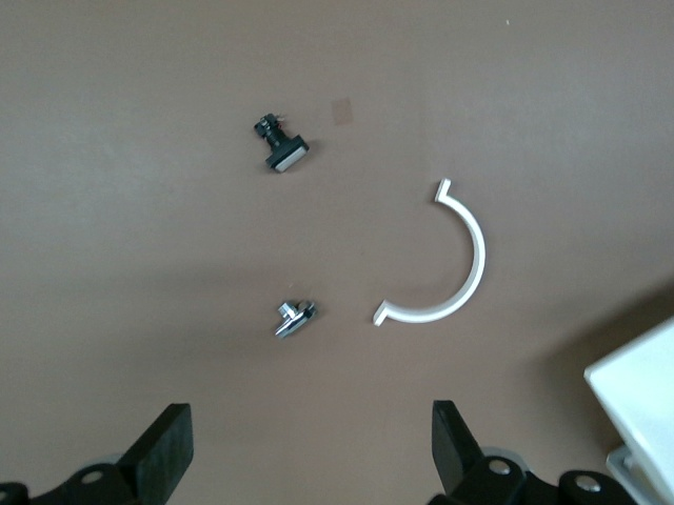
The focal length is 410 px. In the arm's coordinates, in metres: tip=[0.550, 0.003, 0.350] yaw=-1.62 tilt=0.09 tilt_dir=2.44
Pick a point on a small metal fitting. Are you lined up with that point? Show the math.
Small metal fitting: at (296, 315)
Where the gripper would land: (347, 262)
Error right in the image ≈ -0.063 m
Error up in the image ≈ -0.063 m
Image right, in the arm's axes = (cos(yaw), sin(yaw)) = (cos(-1.62), sin(-1.62)) = (-0.049, -0.999)
Image up, in the arm's axes = (-sin(yaw), cos(yaw)) = (0.999, -0.049)
Move = error right · image right + error up · image up = -0.063 · (-0.049, -0.999) + (-0.063) · (0.999, -0.049) = (-0.060, 0.066) m
New position = tip + move = (0.550, 0.003) + (-0.060, 0.066) = (0.490, 0.069) m
Length of the move = √((-0.060)² + 0.066²) = 0.089 m
Lined up (within 0.02 m)? 0.089 ≥ 0.02, so no
